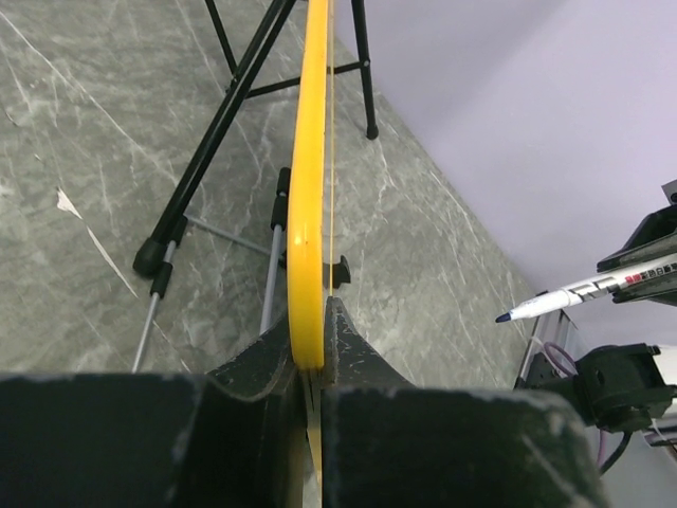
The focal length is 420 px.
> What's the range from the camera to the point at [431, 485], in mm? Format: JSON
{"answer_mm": 29}
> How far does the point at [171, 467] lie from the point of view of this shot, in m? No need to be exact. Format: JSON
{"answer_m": 0.03}
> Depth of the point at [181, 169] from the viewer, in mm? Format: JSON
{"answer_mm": 379}
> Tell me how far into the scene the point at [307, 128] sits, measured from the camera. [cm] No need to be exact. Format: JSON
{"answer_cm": 9}
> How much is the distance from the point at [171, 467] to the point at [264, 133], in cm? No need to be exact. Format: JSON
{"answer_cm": 49}
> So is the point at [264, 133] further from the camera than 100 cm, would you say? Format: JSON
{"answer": false}
